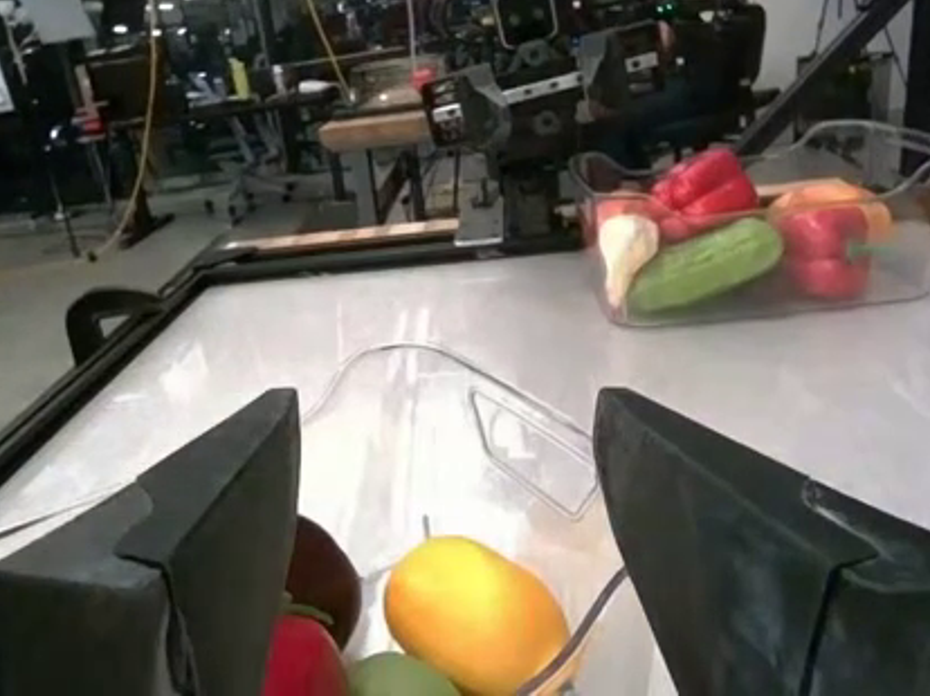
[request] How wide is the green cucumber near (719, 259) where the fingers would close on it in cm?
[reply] 4.3
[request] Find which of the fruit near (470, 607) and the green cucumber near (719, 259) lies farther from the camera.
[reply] green cucumber
